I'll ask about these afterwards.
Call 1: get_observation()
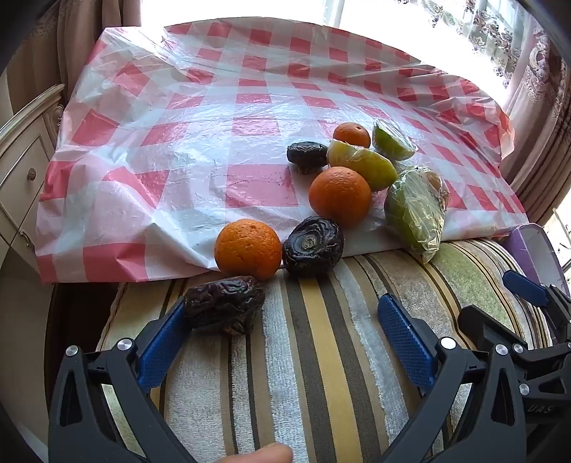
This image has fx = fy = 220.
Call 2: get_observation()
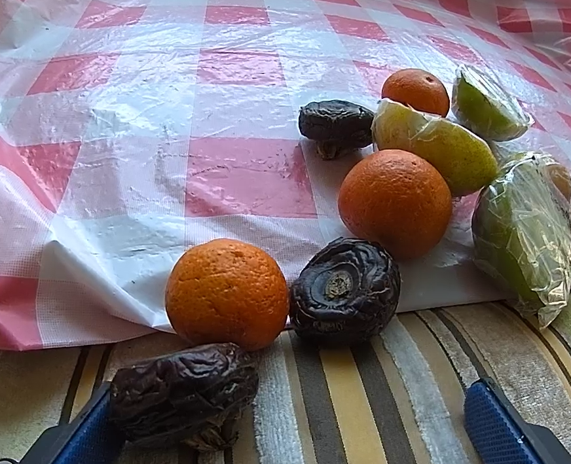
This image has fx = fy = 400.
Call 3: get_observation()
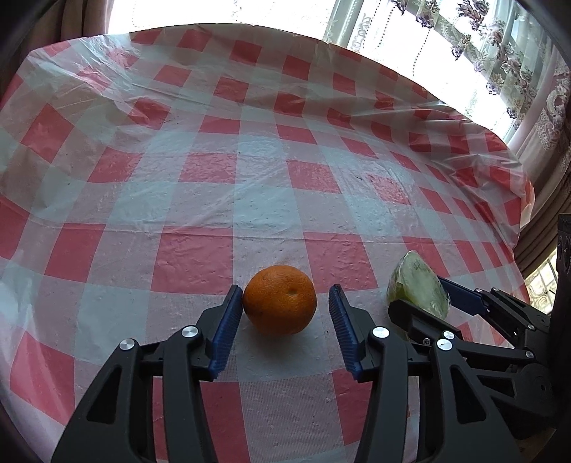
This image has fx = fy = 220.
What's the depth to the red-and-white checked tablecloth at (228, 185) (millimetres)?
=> ~198 mm.
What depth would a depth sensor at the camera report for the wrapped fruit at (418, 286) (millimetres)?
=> ~130 mm.
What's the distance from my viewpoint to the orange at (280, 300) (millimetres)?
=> ~106 mm.
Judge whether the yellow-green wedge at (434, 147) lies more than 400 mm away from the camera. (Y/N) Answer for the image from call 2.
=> N.
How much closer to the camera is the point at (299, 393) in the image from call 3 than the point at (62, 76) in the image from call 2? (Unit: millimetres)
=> 123 mm.
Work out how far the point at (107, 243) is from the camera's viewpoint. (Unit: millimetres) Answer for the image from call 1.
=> ~101 mm.
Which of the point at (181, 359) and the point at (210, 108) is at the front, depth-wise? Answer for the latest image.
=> The point at (181, 359).
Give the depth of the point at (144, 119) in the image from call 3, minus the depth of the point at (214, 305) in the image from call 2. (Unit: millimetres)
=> 112 mm.
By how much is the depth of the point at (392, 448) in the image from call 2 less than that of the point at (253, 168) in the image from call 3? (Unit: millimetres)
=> 132 mm.
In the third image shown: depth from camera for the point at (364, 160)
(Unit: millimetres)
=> ~307 mm.
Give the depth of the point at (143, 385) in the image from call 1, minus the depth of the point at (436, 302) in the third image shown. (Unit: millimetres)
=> -81 mm.
